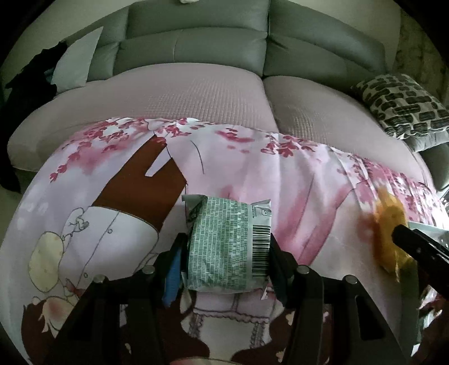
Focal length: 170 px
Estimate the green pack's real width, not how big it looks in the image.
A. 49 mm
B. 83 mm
A.
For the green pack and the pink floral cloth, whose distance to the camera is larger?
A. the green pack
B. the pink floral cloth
B.
